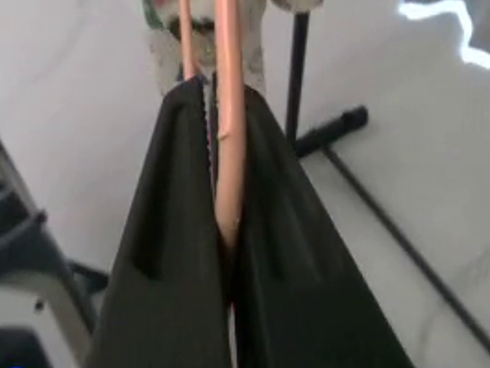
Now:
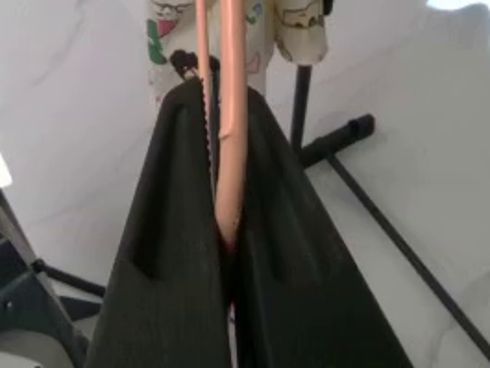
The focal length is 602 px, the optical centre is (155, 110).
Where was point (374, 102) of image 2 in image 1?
[364, 97]
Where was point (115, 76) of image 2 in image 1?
[115, 71]
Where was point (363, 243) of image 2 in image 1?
[356, 230]
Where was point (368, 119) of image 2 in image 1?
[362, 110]
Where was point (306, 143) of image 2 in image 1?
[300, 134]
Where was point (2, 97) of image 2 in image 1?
[6, 91]
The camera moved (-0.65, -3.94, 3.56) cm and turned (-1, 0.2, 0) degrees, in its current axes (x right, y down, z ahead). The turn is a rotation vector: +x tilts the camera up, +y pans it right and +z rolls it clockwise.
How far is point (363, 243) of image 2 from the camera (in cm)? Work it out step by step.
In image 1: (356, 230)
Lens distortion: small
With the camera's turn undone = (356, 230) rotated by (1, -0.2, 0) degrees = (353, 219)
Parallax in y = 219 - 243 = -24 px
Pixels from centre = 219 - 110 = 109 px
Depth = (focal length · move down - pixels from centre · move ahead) / parallax = (602 · (-3.94) - 109 · 3.56) / (-24) = (-2371.88 - 388.04) / (-24) = -2759.92 / (-24) = 115.0 cm
